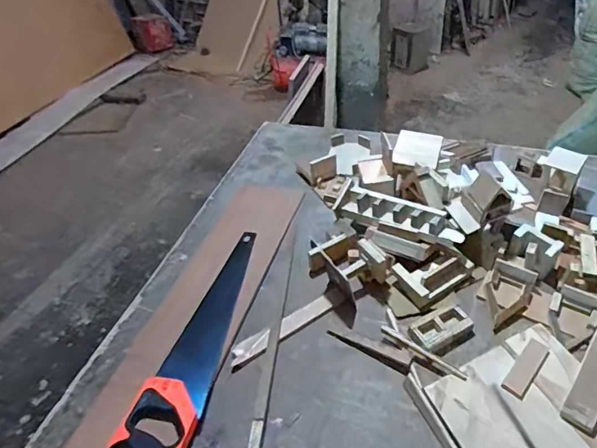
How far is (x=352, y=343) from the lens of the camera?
2.798ft

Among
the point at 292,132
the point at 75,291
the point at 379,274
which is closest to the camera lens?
the point at 379,274

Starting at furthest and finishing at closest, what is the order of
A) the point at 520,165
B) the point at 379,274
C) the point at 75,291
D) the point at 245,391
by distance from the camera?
1. the point at 75,291
2. the point at 520,165
3. the point at 379,274
4. the point at 245,391

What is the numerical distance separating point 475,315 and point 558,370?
0.603 feet

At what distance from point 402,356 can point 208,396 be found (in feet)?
1.146

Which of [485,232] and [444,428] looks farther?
[485,232]

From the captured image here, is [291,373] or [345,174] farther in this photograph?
[345,174]

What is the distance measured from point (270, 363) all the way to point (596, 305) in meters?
0.655

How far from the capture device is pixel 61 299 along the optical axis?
2283 mm

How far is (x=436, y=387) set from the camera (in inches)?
30.14

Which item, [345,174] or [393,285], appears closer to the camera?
[393,285]

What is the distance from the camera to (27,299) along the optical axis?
226.7 cm

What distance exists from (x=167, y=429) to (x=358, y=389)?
31.7 centimetres

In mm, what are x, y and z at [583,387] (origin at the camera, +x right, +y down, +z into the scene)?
(486, 280, 698)

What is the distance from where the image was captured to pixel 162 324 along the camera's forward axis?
3.090ft

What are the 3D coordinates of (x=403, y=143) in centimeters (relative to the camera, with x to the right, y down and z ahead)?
(27.9, -21.2, 114.1)

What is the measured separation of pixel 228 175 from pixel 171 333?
55.6 centimetres

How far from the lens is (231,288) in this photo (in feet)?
3.316

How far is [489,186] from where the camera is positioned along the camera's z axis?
90.8 centimetres

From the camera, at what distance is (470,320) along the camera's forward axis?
84.6 centimetres

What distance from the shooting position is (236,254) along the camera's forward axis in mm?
1072

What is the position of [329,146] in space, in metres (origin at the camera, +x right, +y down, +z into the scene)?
(0.103, -0.246, 1.399)
